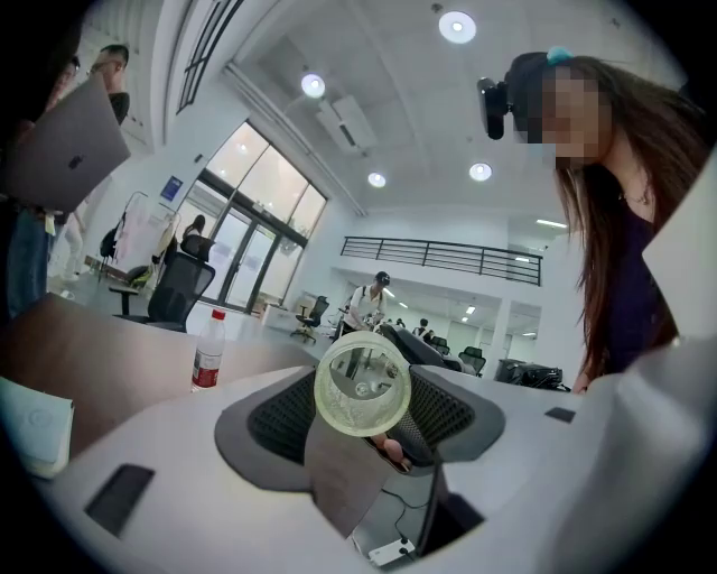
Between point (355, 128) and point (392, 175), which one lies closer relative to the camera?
point (355, 128)

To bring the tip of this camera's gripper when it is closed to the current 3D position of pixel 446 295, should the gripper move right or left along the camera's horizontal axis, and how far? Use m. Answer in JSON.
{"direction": "right", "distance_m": 2.386}

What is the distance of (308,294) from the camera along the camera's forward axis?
16.954ft

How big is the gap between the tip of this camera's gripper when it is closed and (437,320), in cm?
686.0

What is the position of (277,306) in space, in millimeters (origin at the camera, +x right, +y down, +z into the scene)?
(-2167, 579, 4114)

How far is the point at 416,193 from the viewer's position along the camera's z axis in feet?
16.314

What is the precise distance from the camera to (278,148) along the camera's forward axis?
12.040 feet

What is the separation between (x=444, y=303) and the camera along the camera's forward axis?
509.8cm

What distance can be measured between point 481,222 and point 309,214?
5.175 meters

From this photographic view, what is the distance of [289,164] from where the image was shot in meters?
4.112

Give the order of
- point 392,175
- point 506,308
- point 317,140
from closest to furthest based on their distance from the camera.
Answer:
point 506,308 → point 317,140 → point 392,175

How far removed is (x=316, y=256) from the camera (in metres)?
5.246

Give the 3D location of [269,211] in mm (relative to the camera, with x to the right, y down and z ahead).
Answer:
(-2422, -1933, 3976)

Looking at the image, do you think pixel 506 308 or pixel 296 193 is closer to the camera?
pixel 506 308

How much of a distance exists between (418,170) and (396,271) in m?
3.049

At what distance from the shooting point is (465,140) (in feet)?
9.469

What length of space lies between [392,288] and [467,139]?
4796mm

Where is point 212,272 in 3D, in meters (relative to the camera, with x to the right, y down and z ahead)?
(-1.038, -0.079, 0.962)

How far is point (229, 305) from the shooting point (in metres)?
3.535

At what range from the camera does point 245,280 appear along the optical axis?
3.828 m

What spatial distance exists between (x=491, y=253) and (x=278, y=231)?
572.4 centimetres

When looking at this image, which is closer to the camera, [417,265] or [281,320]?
[281,320]

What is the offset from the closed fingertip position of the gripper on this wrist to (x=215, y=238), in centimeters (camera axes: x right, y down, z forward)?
(-327.7, -109.1, 295.7)

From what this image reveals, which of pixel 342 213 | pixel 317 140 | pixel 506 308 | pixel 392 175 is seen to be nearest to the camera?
pixel 506 308

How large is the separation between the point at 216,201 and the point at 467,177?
20.497 ft

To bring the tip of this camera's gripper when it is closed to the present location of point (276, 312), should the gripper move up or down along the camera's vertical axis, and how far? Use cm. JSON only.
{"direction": "down", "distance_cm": 63.7}

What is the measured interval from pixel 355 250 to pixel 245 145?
175.06 inches
